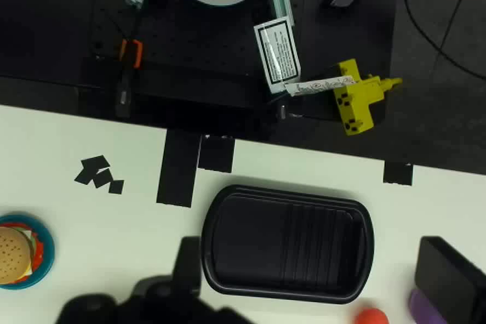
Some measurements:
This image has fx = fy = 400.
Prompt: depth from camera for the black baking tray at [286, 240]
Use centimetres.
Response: 60.2 cm

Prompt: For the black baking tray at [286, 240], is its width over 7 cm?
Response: yes

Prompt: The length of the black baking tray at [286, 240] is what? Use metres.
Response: 0.255 m

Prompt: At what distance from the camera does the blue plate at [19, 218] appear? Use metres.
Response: 0.540 m

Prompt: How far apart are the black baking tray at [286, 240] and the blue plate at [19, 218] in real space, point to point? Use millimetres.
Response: 375 mm

